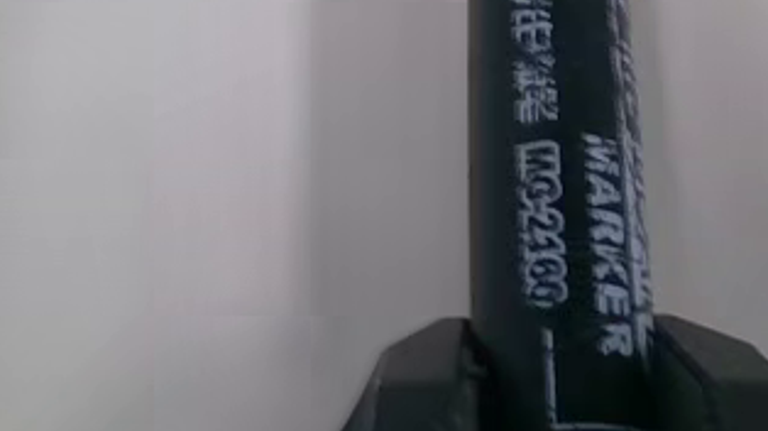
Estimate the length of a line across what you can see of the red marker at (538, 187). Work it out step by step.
True span: about 1.6 cm
Opposite edges: (473, 190), (642, 184)
Span in the image = sqrt((642 - 473)^2 + (190 - 184)^2) = 169 px
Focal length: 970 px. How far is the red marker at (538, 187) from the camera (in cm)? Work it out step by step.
Depth = focal length * true span / span in the image = 970 * 1.6 / 169 = 9.2 cm
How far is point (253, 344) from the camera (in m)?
0.113
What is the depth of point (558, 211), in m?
0.089
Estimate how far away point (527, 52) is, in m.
0.095
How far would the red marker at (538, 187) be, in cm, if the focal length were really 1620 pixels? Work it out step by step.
Depth = focal length * true span / span in the image = 1620 * 1.6 / 169 = 15.3 cm
